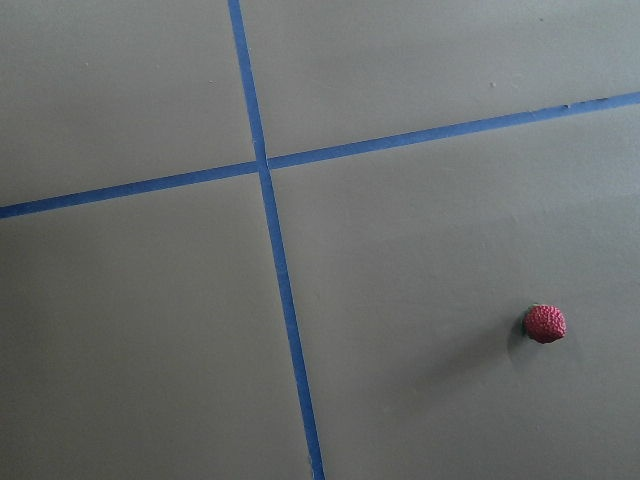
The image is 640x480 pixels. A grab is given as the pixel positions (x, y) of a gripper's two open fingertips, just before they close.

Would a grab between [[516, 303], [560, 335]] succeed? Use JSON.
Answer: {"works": true}

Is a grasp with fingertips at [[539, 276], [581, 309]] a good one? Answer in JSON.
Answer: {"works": false, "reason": "misses"}

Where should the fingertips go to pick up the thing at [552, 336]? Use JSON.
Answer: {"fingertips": [[503, 301], [565, 349]]}

